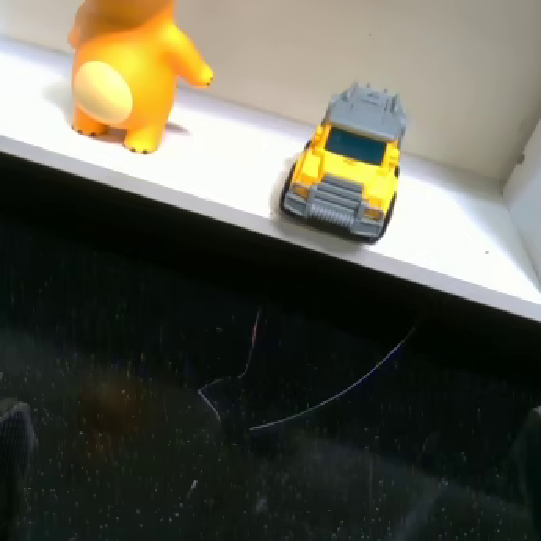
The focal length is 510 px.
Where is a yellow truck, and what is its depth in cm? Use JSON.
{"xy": [341, 187], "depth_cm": 26.7}
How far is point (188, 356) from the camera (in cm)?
32.6
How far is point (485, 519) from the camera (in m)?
0.269
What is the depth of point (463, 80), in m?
0.409
